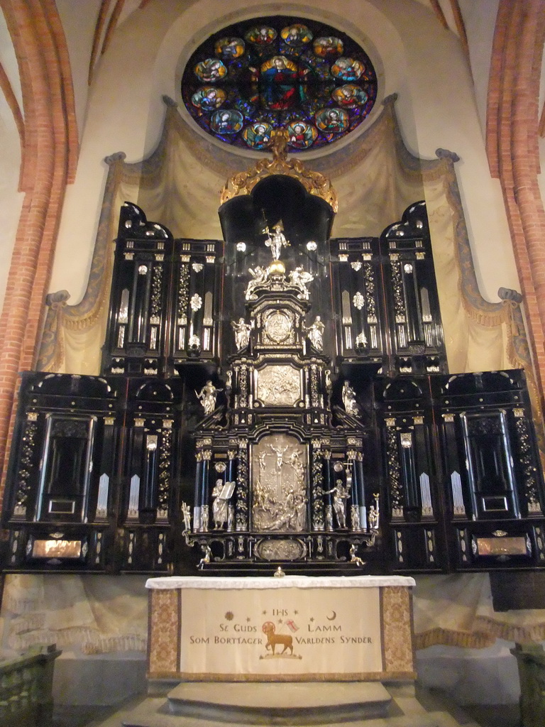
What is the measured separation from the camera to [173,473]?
28.3 feet

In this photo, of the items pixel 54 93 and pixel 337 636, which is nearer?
pixel 337 636

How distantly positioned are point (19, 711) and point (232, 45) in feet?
40.7

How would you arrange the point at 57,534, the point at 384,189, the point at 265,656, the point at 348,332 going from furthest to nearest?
the point at 384,189 > the point at 348,332 > the point at 57,534 > the point at 265,656

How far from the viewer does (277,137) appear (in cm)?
1038

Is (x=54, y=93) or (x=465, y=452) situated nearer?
(x=465, y=452)

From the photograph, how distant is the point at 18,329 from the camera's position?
9.09 meters

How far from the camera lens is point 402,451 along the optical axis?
8578mm

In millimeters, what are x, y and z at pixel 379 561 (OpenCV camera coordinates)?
(1451, 2694, 8445)

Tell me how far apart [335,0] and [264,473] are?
9945 millimetres

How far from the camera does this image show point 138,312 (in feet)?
31.4

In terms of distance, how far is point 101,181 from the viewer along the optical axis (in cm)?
1063

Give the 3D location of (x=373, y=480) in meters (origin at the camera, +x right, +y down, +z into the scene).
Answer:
(1.44, 1.66, 8.85)

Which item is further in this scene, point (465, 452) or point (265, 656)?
point (465, 452)

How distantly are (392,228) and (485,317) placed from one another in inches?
84.9

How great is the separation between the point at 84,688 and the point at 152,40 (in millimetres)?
11290

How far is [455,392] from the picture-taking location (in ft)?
27.9

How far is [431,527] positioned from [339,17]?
34.2ft

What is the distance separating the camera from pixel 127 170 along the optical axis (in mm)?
10742

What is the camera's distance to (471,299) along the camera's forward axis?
9.44 meters

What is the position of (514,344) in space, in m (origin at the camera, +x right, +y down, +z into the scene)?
(3.50, -0.27, 8.98)

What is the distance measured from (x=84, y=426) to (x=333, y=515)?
356 cm

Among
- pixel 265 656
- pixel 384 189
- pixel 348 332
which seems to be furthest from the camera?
pixel 384 189
